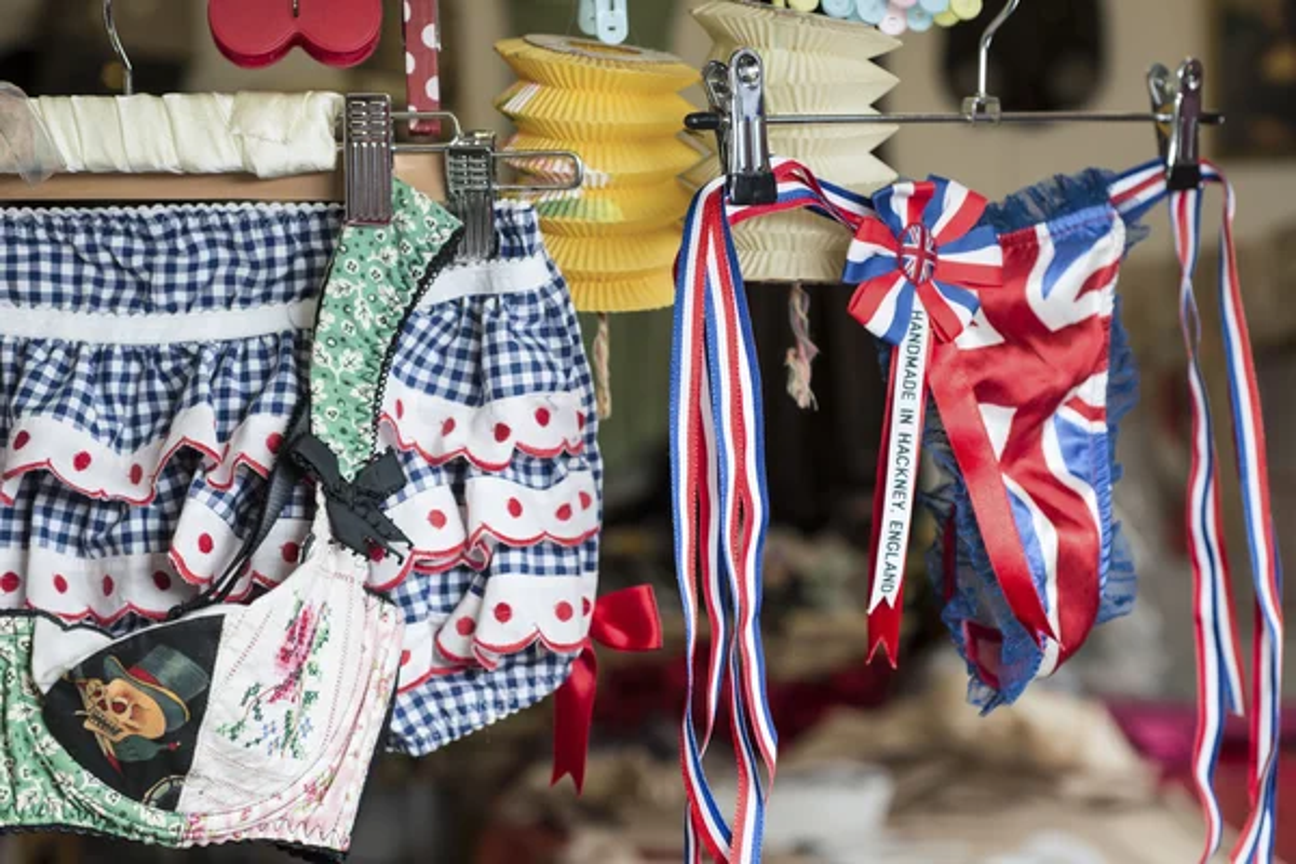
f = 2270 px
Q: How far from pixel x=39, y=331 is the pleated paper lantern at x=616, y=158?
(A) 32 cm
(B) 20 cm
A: A
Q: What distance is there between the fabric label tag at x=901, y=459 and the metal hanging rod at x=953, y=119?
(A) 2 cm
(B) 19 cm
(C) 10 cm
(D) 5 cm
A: B
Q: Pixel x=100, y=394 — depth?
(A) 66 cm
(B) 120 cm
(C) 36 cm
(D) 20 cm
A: B
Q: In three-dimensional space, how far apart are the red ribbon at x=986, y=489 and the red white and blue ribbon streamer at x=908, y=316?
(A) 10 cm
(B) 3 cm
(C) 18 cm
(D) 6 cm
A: A
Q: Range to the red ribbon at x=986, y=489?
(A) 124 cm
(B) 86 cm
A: A
